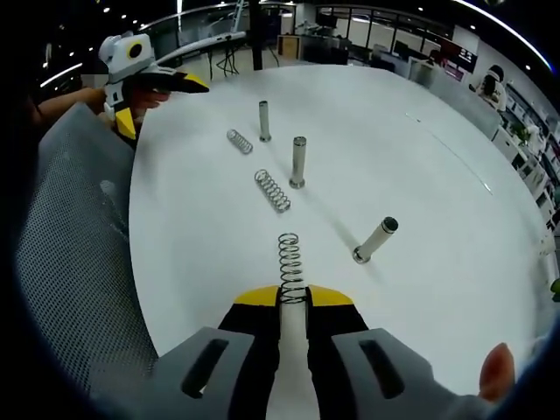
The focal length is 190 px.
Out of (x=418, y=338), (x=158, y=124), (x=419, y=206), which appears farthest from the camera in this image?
(x=158, y=124)

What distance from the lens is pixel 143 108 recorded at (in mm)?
215

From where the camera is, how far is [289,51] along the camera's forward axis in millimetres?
3665

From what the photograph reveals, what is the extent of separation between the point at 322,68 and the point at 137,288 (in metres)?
0.79

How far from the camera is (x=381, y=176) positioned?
0.701 feet

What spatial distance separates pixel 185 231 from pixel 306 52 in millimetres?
5577

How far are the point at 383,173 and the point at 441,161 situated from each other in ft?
0.56

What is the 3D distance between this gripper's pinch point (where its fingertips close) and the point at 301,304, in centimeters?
1.6

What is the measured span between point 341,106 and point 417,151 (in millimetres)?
180

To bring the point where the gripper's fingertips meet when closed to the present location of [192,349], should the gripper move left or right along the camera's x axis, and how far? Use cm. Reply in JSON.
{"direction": "left", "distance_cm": 3.6}

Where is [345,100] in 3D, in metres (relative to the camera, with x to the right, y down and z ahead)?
(0.133, -0.246, 0.359)

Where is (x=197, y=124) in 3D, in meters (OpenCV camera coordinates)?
(-0.165, -0.153, 0.290)

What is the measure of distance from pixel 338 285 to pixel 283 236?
0.06 meters

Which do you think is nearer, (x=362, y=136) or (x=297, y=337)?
(x=297, y=337)

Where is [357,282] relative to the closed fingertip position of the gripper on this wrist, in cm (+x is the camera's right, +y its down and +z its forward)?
(5.5, 0.1, 1.4)

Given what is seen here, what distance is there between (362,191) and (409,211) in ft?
0.21

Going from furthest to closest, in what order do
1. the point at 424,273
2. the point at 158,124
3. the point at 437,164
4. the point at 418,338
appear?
the point at 158,124 > the point at 437,164 > the point at 424,273 > the point at 418,338

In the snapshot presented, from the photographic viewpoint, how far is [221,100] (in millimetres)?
355

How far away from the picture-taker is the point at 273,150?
237 millimetres

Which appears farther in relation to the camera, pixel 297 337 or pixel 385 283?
pixel 385 283

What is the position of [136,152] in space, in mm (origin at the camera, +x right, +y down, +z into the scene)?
(-285, -104, 254)

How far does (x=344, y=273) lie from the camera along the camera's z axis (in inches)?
5.70

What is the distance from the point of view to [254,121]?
286 mm

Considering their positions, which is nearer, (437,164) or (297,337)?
(297,337)

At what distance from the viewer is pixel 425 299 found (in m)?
0.12

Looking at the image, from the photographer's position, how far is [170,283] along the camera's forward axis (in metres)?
0.13

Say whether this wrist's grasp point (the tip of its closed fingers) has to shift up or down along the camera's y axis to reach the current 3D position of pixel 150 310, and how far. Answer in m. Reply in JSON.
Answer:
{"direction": "down", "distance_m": 0.032}
